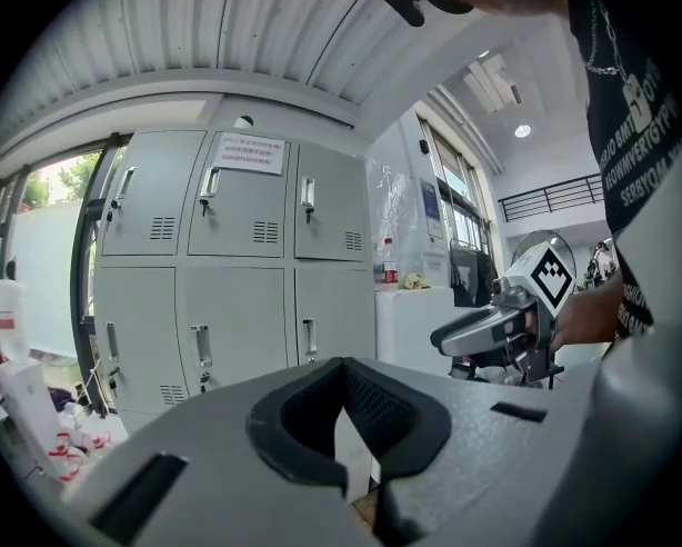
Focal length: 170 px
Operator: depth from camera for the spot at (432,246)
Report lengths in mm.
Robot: 1573mm
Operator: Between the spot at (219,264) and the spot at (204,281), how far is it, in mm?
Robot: 60mm
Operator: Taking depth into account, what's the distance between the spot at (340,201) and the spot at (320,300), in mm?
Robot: 352mm
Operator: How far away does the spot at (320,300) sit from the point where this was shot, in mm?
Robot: 508mm
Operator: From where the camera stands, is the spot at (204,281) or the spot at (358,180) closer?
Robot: The spot at (204,281)
